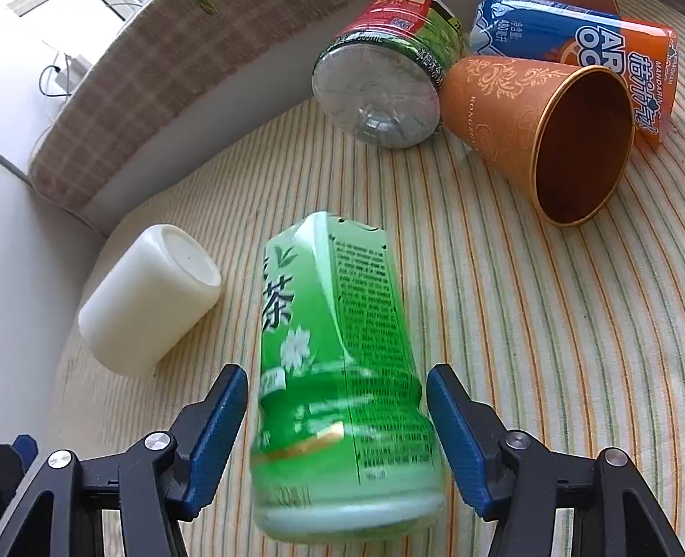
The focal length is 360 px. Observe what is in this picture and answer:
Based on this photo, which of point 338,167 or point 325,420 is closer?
point 325,420

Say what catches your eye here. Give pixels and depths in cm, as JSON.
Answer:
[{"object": "green bottle", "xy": [338, 386], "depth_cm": 9.9}]

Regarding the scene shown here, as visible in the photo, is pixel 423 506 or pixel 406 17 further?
pixel 406 17

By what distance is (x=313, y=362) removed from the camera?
0.346 ft

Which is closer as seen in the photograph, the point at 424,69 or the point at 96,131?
the point at 424,69

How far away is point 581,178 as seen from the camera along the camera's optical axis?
13.7 centimetres

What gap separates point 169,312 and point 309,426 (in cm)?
15.0

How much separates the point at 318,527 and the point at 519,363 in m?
0.096

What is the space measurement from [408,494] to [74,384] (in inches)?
16.36

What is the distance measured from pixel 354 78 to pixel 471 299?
0.438 ft

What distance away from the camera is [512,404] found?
120mm

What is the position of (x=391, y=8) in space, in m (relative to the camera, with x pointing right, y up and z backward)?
(0.030, 0.163, -0.169)

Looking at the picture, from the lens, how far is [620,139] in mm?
117

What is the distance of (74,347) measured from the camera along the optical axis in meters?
0.360

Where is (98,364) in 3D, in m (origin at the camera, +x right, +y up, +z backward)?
(-0.258, -0.091, -0.306)

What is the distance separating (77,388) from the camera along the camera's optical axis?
1.031 ft

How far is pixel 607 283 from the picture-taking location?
0.389ft

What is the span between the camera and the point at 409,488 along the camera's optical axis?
0.272 feet
